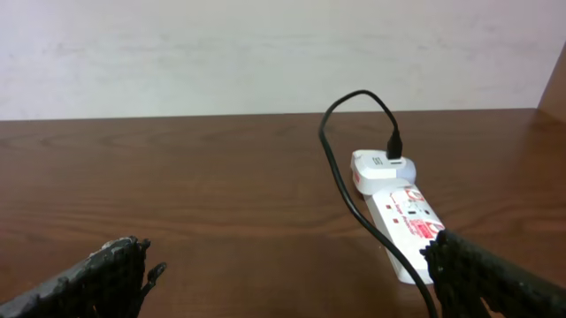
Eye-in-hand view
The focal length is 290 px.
Give the distance from the end effector fingertips to the white adapter. Give it in cm.
Around 24.3 cm

